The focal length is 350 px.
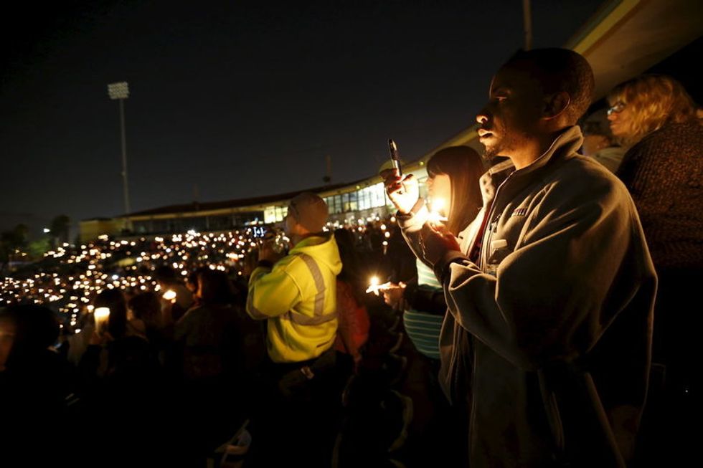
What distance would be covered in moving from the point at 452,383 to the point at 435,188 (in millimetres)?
1360

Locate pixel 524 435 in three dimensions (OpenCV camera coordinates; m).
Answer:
(0.62, 0.73, 1.28)

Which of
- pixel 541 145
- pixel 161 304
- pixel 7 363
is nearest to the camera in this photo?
pixel 541 145

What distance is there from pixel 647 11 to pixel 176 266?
1390cm

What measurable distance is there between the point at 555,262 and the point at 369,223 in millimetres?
16579

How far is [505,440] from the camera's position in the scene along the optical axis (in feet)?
4.32

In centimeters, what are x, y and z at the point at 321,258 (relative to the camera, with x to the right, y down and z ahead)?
(-28, 22, 322)

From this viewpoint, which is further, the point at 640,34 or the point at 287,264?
the point at 640,34

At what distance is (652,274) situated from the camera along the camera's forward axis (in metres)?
1.12

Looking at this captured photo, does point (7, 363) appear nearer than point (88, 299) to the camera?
Yes

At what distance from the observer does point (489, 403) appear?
1354 millimetres

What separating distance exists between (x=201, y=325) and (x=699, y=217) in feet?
13.7

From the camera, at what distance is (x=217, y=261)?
13.6 m

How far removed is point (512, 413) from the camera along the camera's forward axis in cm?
130

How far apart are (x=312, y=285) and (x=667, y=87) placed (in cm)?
277

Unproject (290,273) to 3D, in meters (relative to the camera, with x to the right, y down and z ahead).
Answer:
(-0.51, 0.33, 2.96)

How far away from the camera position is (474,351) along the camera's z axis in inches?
57.9

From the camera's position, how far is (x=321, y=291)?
3.18 metres

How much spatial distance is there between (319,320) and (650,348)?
2.37 m

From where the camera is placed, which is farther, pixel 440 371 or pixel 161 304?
pixel 161 304

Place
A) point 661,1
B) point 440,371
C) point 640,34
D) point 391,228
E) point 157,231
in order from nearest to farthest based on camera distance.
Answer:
point 440,371 < point 661,1 < point 640,34 < point 391,228 < point 157,231

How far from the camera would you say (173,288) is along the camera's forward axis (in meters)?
6.38

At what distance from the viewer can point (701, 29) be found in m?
4.21
